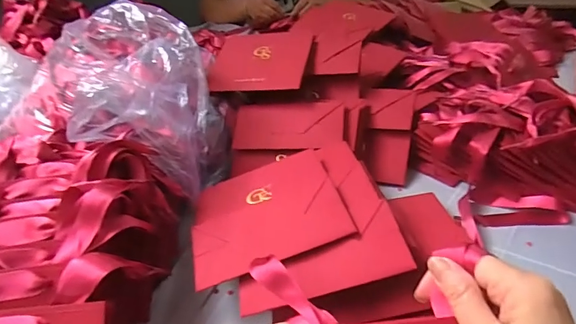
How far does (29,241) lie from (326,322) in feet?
0.828

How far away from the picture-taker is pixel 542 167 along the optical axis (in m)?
0.432

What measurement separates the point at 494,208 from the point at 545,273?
0.299 ft

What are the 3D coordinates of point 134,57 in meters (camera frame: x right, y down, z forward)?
(-0.169, -0.115, 0.434)

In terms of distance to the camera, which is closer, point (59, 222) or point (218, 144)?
point (59, 222)

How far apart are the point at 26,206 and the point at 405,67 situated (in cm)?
55.4

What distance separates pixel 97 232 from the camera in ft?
1.014

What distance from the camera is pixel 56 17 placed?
0.789 metres

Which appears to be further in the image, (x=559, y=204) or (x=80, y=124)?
(x=559, y=204)

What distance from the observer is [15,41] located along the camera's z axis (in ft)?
2.483

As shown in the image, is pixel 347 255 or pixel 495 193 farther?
pixel 495 193

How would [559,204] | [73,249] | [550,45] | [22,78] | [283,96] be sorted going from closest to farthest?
[73,249] → [559,204] → [283,96] → [22,78] → [550,45]

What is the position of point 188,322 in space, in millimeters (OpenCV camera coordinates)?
(-90, 144, 354)

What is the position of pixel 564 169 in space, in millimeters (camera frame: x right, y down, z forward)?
(299, 8, 424)

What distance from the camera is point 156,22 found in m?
0.480

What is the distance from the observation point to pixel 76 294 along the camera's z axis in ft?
0.898

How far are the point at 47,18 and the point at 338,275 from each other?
78.4cm

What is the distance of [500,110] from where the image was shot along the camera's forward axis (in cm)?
45.9

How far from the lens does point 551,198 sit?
43.3cm

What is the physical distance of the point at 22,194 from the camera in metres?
0.361

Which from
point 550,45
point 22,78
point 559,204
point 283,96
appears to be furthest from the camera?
point 550,45

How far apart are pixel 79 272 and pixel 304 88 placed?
37.3 cm
